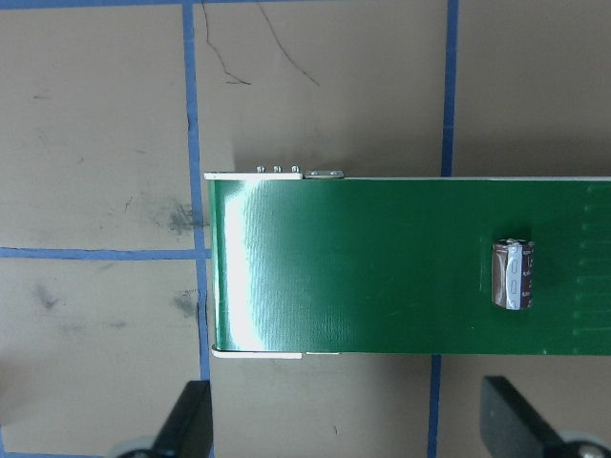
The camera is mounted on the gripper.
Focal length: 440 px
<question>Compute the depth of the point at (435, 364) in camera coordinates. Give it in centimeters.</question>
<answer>45.7 centimeters</answer>
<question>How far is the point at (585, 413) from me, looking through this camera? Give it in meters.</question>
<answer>0.459 meters</answer>
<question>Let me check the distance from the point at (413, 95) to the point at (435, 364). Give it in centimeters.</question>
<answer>27.0 centimeters</answer>
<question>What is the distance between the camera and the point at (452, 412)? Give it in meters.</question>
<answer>0.465 meters</answer>
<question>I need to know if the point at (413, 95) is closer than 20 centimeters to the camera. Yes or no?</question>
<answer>no</answer>
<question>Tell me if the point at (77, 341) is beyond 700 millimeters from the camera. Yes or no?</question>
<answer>no</answer>
